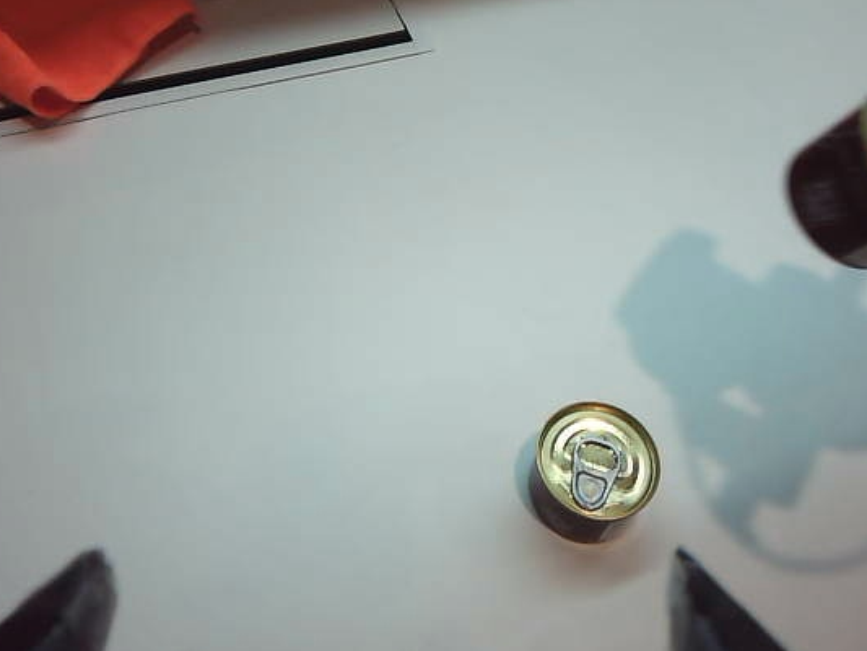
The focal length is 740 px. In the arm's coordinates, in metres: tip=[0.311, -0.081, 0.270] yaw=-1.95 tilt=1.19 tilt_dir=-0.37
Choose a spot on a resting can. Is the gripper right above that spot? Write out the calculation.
Resting can: pixel (594, 467)
Going straight down, the gripper lands: below the picture
Offset right in the picture ≈ 0.067 m
Offset up in the picture ≈ 0.113 m
Picture right, in the arm's axes = (cos(yaw), sin(yaw)) = (cos(-1.95), sin(-1.95)) = (-0.370, -0.929)
Picture up, in the arm's axes = (-sin(yaw), cos(yaw)) = (0.929, -0.370)
Move = offset right × picture right + offset up × picture up = 0.067 × (-0.370, -0.929) + 0.113 × (0.929, -0.370) = (0.080, -0.104) m
New position = tip + move = (0.311, -0.081) + (0.080, -0.104) = (0.391, -0.185) m
Distance to move = √(0.080² + (-0.104)²) = 0.131 m
Lined up (within 0.02 m)? 0.131 ≥ 0.02, so no
